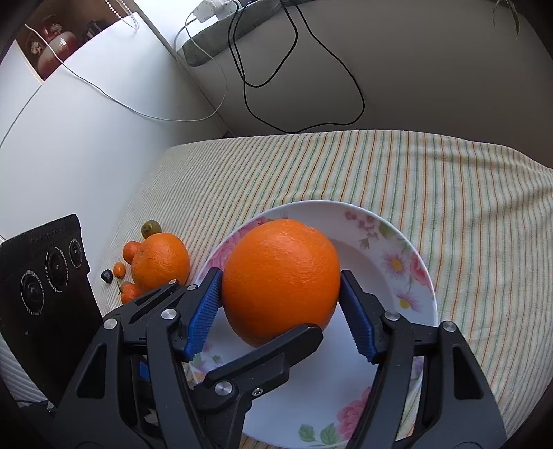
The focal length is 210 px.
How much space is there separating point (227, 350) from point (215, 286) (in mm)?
80

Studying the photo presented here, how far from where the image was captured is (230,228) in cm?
22.8

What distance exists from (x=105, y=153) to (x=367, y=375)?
56.9 centimetres

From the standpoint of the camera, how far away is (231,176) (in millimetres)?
273

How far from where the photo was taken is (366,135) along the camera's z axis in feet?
0.691

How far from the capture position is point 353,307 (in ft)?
0.283

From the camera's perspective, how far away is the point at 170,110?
0.461m

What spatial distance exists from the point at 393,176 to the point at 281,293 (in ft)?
0.507

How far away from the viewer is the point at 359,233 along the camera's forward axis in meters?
0.140

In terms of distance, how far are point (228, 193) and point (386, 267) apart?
200mm

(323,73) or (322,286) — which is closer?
(322,286)

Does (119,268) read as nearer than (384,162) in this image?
No

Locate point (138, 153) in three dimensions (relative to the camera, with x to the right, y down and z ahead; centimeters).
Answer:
(-34.0, -15.8, 42.1)

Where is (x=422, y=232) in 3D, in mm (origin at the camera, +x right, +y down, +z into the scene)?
(114, 11, 139)

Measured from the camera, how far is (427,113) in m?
0.309

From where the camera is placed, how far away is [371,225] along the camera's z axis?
13.4 cm

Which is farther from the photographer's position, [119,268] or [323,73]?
[323,73]

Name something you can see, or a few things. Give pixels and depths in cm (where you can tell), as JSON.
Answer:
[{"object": "large orange", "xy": [279, 273], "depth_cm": 8.9}, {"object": "striped cloth", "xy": [449, 179], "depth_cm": 14.4}, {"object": "greenish fruit", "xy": [151, 228]}, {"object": "white flowered plate", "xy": [408, 248], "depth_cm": 11.2}]
